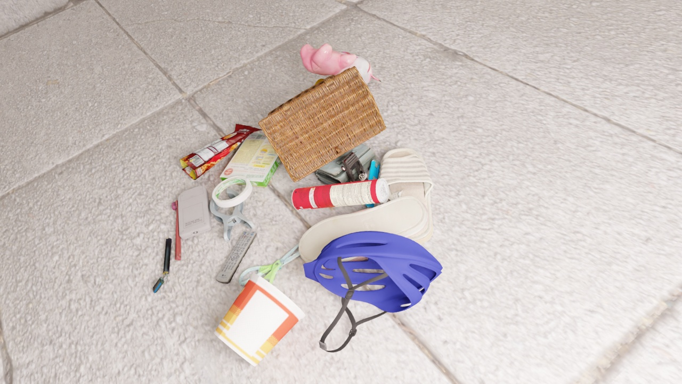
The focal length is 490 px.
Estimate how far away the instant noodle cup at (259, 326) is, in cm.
87.4
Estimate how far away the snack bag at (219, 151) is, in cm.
128.2
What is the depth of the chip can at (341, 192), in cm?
105.1
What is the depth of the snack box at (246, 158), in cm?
125.3
